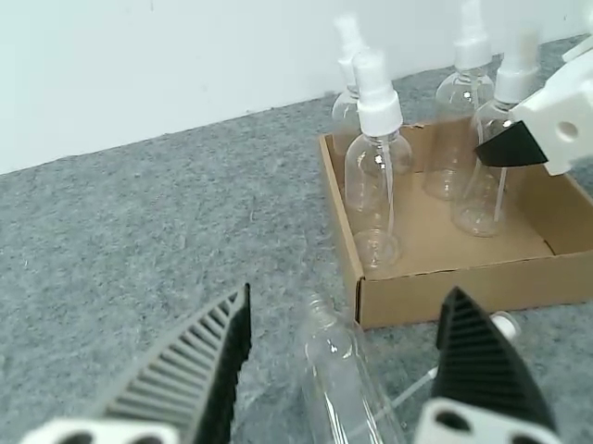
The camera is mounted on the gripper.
<question>Which is the more distant of the surface at (x=186, y=208) and the surface at (x=19, y=364)?</question>
<answer>the surface at (x=186, y=208)</answer>
<question>Can you tell how far the surface at (x=67, y=230) is from the camera? In cm, please. No need to be exact.</question>
<answer>44cm</answer>
<question>distance from camera to the surface at (x=6, y=289)? In cm, please. No need to be exact.</question>
<answer>39cm</answer>
<question>Let me know the depth of the surface at (x=89, y=56). In cm, please. No need to be exact.</question>
<answer>50cm</answer>
<question>The surface at (x=311, y=141): less than 20cm from camera?</question>
<answer>nope</answer>
<question>what depth is the surface at (x=168, y=351) at
In cm, please. No need to be exact.</question>
<answer>9cm</answer>
<question>What is the distance between the surface at (x=67, y=230) and the surface at (x=19, y=364), measured point to point? In cm, please. No need to be exact.</question>
<answer>15cm</answer>
<question>How far is it from the surface at (x=186, y=208) over to the surface at (x=89, y=56)? In cm, please. No need to be exact.</question>
<answer>23cm</answer>
